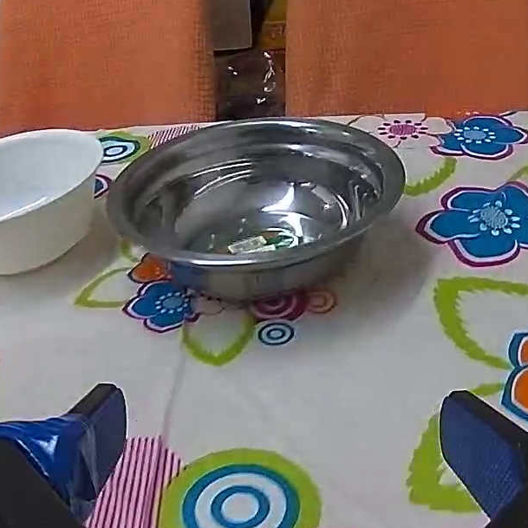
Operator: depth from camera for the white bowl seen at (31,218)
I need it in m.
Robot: 0.304 m
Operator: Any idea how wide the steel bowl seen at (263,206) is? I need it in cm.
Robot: 13.4 cm
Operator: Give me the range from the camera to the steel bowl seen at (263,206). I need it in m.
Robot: 0.346 m
